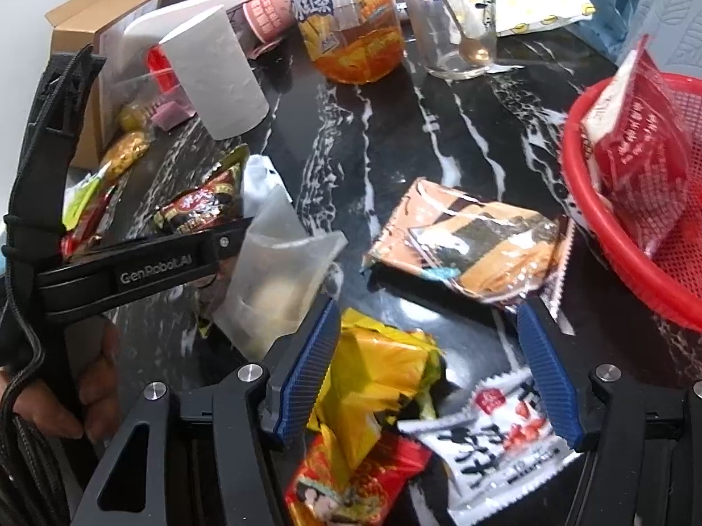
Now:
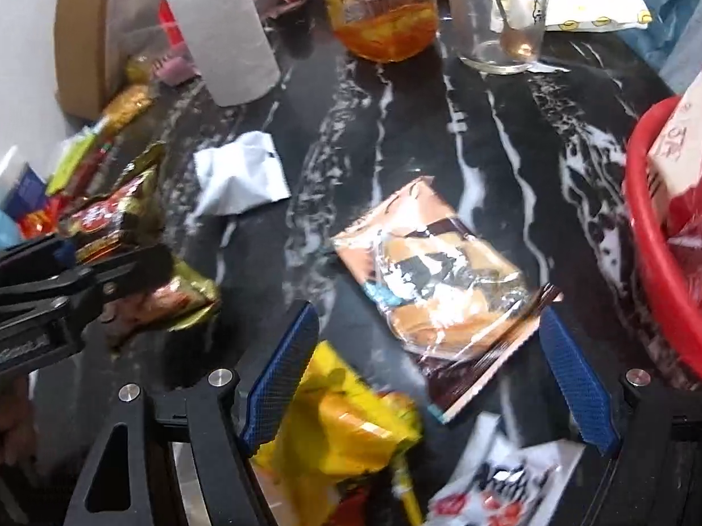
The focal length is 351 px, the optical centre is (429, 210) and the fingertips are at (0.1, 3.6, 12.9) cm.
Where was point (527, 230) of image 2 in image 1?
[501, 198]
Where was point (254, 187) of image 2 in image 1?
[262, 198]
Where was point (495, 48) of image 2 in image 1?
[456, 58]
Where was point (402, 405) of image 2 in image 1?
[427, 339]
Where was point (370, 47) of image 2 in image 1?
[348, 71]
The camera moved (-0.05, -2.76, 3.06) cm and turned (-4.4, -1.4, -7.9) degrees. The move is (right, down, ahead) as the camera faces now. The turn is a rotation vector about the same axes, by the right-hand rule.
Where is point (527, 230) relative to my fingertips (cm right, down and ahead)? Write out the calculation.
In image 1: (501, 198)
Lens distortion: small
With the camera's turn undone = (501, 198) rotated by (4.4, 1.4, 7.9) degrees = (513, 182)
Disparity in y = 182 - 230 = -48 px
Pixels from centre = 182 - 210 = -28 px
Depth = (focal length * move down - pixels from centre * move ahead) / disparity = (351 * (-2.76) - (-28) * 3.06) / (-48) = (-968.76 - (-85.68)) / (-48) = -883.08 / (-48) = 18.4 cm
Right of the camera: about 5.3 cm
Down from the camera: about 1.1 cm
From the fingertips = (right, down, depth) - fingertips = (5.3, 1.1, 18.4) - (0.1, 3.6, 12.9) = (5.2, -2.5, 5.5) cm
Would the fingertips close on that exact spot? no
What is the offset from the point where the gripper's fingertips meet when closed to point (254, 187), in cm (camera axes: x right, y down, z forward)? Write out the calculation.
In image 1: (262, 198)
Lens distortion: significant, but it mostly cancels in the depth
With the camera's turn undone = (262, 198) rotated by (4.4, 1.4, 7.9) degrees = (276, 149)
Disparity in y = 149 - 187 = -38 px
Pixels from centre = 149 - 210 = -61 px
Depth = (focal length * move down - pixels from centre * move ahead) / disparity = (351 * (-2.76) - (-61) * 3.06) / (-38) = (-968.76 - (-186.66)) / (-38) = -782.1 / (-38) = 20.6 cm
Right of the camera: about -11.2 cm
Down from the camera: about -1.5 cm
From the fingertips = (right, down, depth) - fingertips = (-11.2, -1.5, 20.6) - (0.1, 3.6, 12.9) = (-11.3, -5.1, 7.7) cm
Would the fingertips close on that exact spot? no
